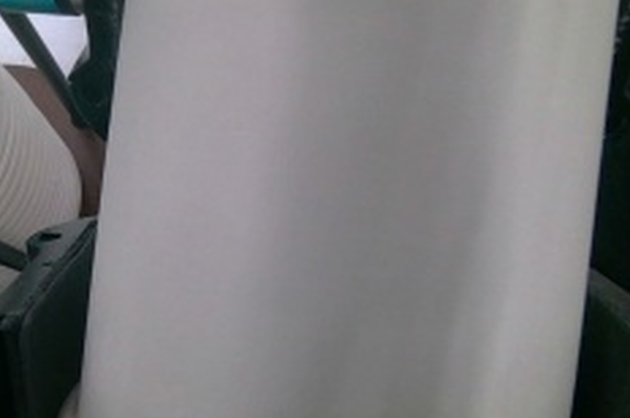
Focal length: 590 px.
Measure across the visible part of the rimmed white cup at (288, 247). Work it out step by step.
Actual size ≈ 5.4 cm
Edge pixels: (98, 232), (588, 273)
Apparent size = √((588 − 98)² + (273 − 232)²) = 492 px
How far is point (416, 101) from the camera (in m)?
0.054
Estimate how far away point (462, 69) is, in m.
0.055
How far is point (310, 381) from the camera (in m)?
0.057
